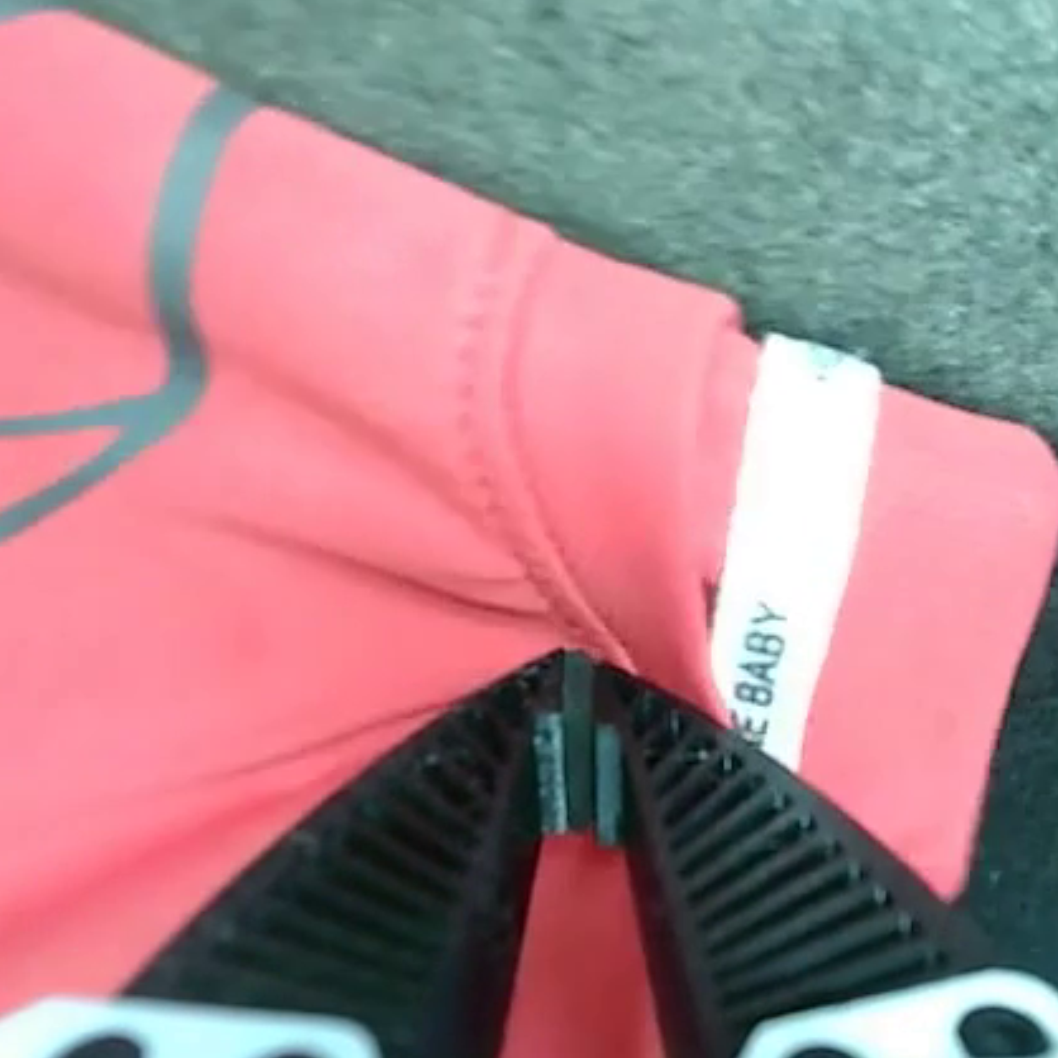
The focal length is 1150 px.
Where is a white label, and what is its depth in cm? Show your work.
Pixel: (778, 542)
Edge pixels: (727, 542), (851, 564)
Size in pixels = √((851 − 727)² + (564 − 542)²) = 126 px
True size ≈ 1.4 cm
Depth = focal length × true size ÷ size in pixels = 1150 × 1.4 ÷ 126 = 12.8 cm
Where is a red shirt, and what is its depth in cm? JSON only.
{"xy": [216, 580], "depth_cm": 12.9}
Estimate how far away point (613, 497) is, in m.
0.123
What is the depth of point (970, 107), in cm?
12.5
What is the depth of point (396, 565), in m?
0.128
